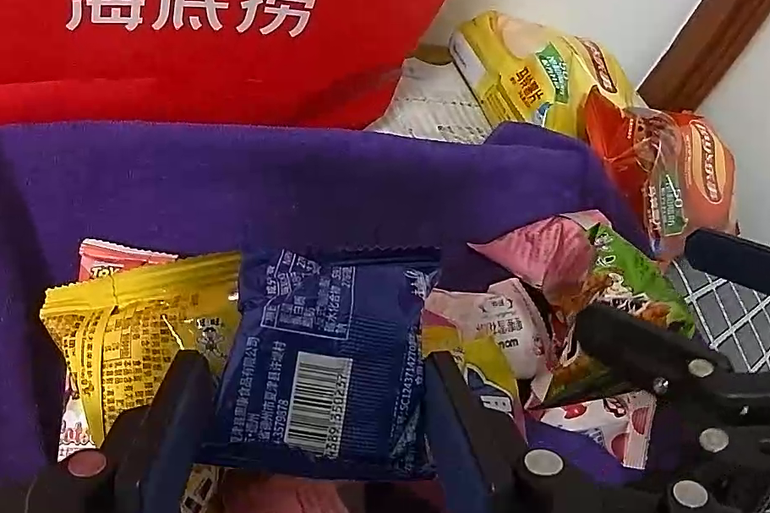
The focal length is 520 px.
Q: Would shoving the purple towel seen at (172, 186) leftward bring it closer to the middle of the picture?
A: no
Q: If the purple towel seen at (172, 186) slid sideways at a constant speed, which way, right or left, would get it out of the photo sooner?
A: left
